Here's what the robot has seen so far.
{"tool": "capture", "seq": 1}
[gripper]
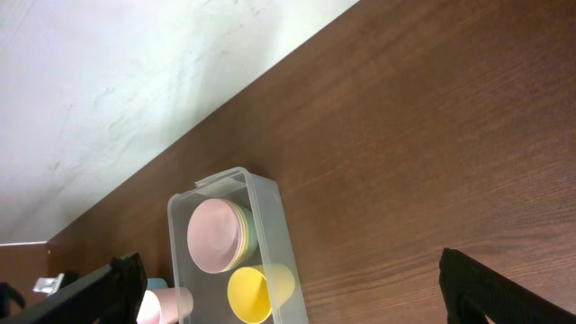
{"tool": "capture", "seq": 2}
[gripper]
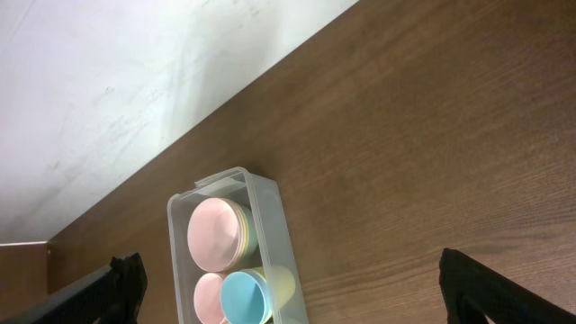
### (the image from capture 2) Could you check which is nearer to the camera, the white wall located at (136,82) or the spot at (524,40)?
The spot at (524,40) is in front.

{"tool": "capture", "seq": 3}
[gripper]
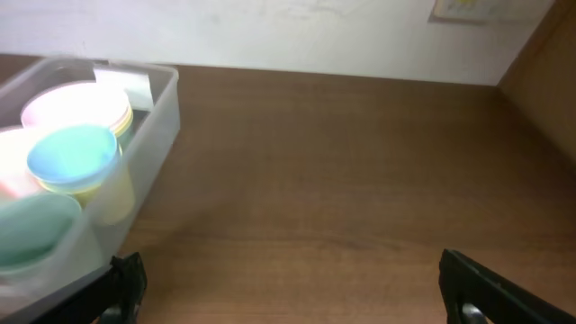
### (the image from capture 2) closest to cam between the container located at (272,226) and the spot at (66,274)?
It looks like the container located at (272,226) is nearer.

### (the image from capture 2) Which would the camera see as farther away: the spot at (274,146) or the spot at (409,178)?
The spot at (274,146) lies farther out.

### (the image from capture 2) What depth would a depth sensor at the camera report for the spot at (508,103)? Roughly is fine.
The depth is 35 centimetres.

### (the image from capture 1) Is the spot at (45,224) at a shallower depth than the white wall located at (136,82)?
no

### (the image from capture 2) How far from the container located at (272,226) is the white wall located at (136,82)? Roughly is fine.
It comes to 33 centimetres.

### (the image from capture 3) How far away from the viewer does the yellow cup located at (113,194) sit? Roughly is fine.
Maybe 29 centimetres.

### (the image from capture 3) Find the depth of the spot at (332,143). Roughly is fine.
48 centimetres.

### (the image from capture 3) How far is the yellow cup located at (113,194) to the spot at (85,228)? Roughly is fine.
5 centimetres or so.

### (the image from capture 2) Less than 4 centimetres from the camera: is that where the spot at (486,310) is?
no

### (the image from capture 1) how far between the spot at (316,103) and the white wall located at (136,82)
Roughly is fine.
I get 31 centimetres.

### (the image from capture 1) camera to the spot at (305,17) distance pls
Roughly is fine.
About 48 centimetres from the camera.

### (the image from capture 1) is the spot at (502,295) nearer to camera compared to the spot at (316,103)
yes

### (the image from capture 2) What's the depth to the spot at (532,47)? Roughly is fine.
It's 35 centimetres away.

